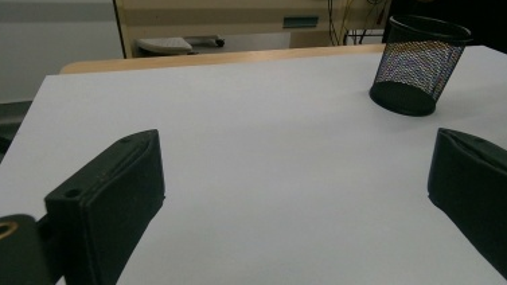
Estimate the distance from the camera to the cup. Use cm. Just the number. 32.2
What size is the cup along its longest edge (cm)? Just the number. 12.3
